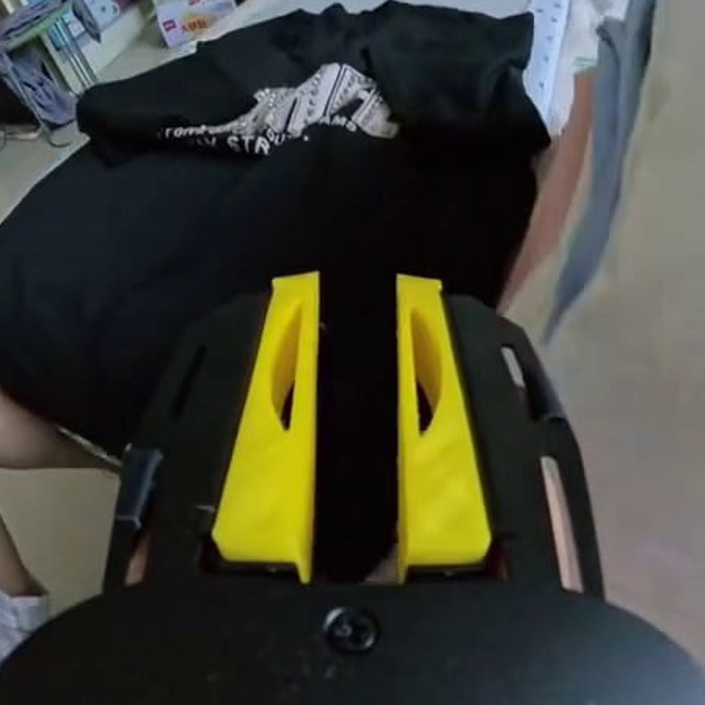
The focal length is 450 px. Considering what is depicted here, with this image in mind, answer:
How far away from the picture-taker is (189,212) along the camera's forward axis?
42.0cm

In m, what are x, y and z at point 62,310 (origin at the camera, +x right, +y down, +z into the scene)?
(-0.295, -0.036, 0.398)

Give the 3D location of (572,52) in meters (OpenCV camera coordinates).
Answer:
(0.303, -0.403, 0.477)

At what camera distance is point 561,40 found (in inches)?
19.41

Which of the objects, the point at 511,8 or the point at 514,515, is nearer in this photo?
the point at 514,515

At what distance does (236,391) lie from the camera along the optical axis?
8.5cm

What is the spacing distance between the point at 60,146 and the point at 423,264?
2097mm

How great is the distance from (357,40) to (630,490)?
0.63 m

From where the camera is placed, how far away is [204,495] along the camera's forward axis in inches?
2.74

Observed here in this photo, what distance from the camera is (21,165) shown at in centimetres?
169.0

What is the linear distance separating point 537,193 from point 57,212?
0.54 m

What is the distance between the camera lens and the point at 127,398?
372 mm

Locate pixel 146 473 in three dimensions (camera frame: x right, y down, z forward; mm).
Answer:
(-36, 22, 73)

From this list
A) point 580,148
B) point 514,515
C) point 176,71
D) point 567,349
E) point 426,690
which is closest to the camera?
point 426,690

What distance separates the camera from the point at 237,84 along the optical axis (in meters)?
0.51

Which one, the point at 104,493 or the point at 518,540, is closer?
the point at 518,540

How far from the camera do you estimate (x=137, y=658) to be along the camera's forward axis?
46mm

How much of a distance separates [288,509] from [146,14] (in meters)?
3.11

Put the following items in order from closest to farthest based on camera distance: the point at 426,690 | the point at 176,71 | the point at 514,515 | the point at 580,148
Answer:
the point at 426,690 < the point at 514,515 < the point at 580,148 < the point at 176,71

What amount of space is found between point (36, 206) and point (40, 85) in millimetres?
1758

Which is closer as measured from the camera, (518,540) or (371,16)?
(518,540)

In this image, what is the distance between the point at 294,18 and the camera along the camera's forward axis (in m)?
0.59

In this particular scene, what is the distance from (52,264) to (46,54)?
2.10 metres
